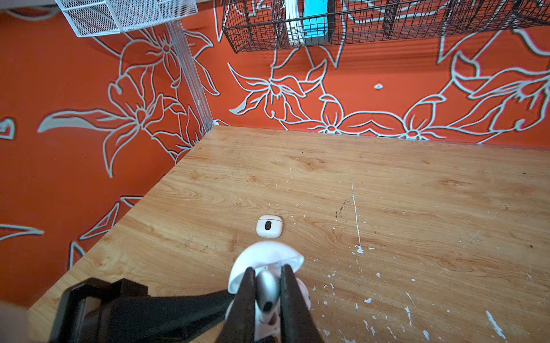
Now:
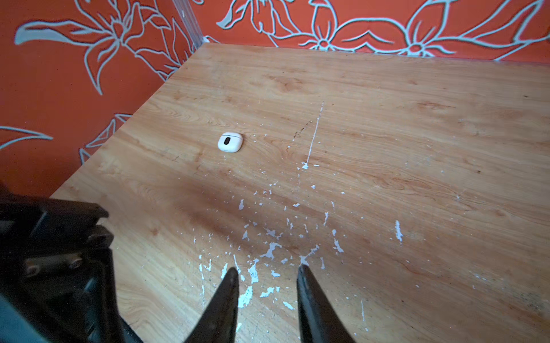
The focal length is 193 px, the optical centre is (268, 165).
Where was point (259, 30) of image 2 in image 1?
[271, 116]
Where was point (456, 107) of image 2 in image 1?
[474, 184]
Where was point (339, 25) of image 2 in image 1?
[345, 115]
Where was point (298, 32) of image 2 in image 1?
[308, 119]
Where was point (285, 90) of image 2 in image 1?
[309, 169]
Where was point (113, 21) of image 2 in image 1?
[138, 108]
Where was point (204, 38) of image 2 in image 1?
[215, 121]
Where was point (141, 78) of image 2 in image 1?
[154, 158]
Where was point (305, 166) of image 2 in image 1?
[360, 250]
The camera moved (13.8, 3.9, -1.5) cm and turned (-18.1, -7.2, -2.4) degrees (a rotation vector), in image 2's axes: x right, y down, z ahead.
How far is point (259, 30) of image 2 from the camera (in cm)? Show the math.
In image 1: (271, 116)
Lens distortion: small, but non-square pixels can throw off triangulation
Estimated depth ≈ 64.0 cm
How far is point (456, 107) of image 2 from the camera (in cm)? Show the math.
In image 1: (474, 184)
Lens distortion: small
Without the rotation = (474, 184) rotated by (18.1, 7.2, 2.4) degrees = (538, 131)
Parallax in x = 538 - 456 = 82 px
Pixels from centre = 538 - 268 = 270 px
Depth = (focal length * move right - pixels from centre * move ahead) / parallax = (193 * 13.8 - 270 * (-1.5)) / 82 = (2663.4 - (-405)) / 82 = 3068.4 / 82 = 37.4 cm
